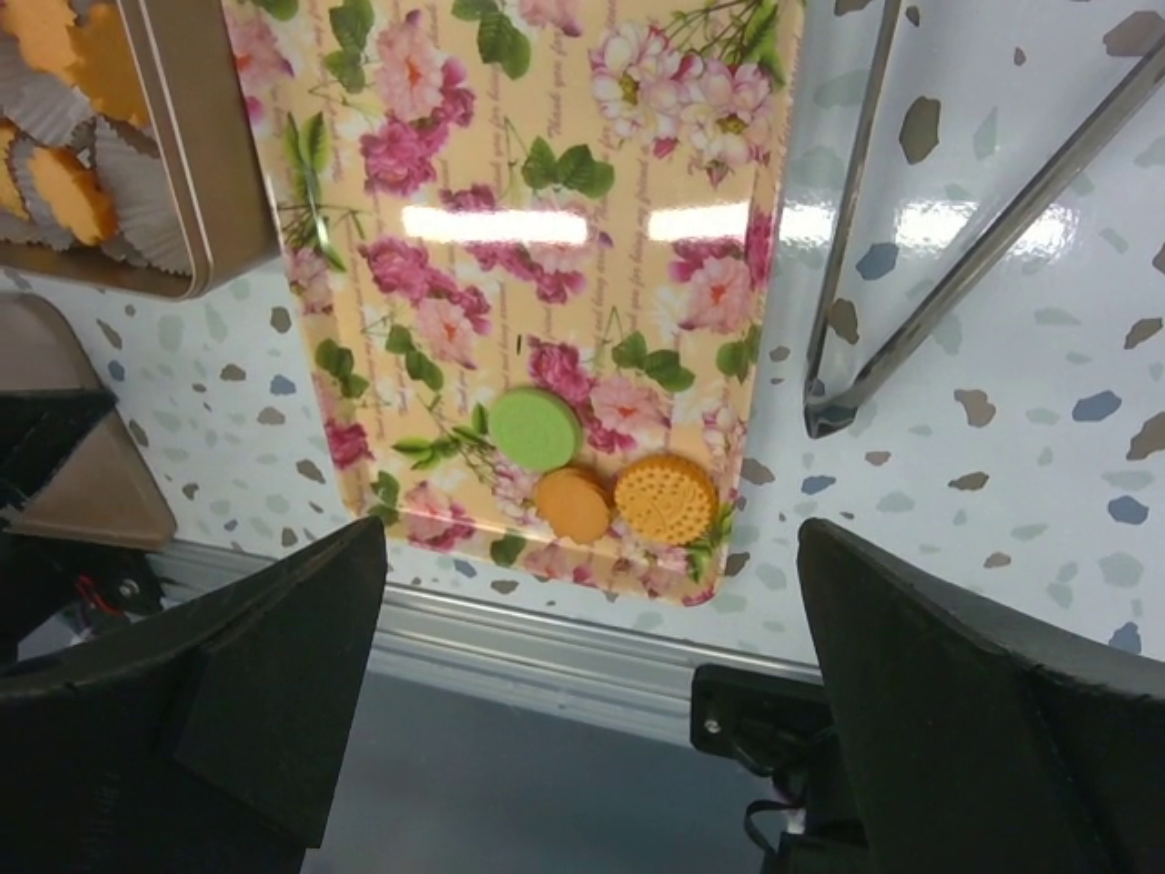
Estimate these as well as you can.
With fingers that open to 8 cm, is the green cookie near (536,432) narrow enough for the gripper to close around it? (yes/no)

yes

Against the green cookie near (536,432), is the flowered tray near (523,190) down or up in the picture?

up

